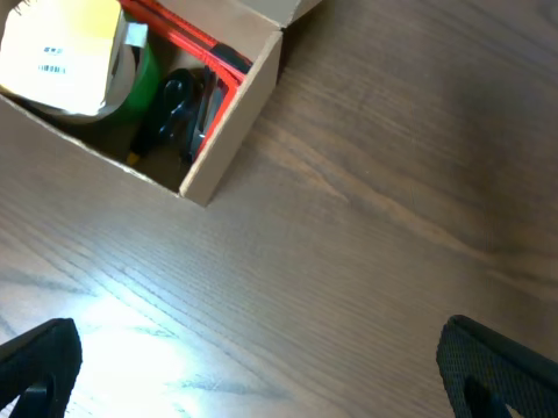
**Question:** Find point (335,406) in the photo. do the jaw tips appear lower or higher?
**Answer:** higher

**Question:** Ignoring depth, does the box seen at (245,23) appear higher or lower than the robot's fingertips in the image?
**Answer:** higher

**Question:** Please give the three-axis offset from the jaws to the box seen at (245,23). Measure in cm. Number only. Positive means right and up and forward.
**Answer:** [-1.0, 7.9, 22.6]

